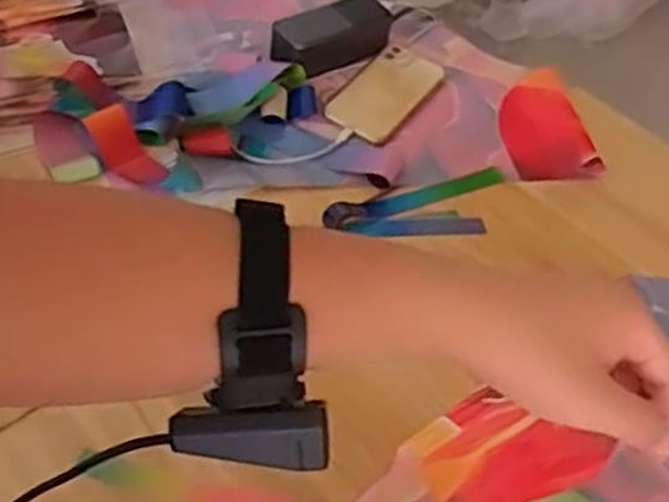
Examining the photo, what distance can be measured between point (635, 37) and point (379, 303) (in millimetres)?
1674

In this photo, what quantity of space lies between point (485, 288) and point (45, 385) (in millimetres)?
187

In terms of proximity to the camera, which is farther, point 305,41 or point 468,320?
point 305,41

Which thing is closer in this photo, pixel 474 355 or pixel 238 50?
pixel 474 355

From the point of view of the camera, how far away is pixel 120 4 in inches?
35.55

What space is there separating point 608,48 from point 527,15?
0.187 metres

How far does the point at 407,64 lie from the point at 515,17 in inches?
40.17

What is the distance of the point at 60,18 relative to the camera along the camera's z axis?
87.5 centimetres

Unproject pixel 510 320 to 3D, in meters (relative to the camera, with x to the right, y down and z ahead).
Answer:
(0.077, 0.030, 0.378)

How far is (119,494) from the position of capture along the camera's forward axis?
1.951 ft

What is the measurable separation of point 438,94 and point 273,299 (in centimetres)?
61.0

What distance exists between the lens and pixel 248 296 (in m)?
0.354

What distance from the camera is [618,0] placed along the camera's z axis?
1.864m

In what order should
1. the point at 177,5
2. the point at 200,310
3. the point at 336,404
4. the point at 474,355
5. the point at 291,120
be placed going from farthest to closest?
1. the point at 177,5
2. the point at 291,120
3. the point at 336,404
4. the point at 474,355
5. the point at 200,310

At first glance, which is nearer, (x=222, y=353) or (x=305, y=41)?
(x=222, y=353)

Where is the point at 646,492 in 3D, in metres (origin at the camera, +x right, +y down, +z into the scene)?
(0.231, 0.180, 0.644)

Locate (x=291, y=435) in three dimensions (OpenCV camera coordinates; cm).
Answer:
(-1.9, 8.1, 37.9)

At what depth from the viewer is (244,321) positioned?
35.0 cm

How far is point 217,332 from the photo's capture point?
1.145 feet

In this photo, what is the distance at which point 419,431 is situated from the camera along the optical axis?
0.633 m

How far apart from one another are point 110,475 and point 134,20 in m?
0.507

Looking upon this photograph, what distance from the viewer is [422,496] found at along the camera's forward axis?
0.627m

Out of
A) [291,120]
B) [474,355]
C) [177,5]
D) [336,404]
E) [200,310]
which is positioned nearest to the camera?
[200,310]
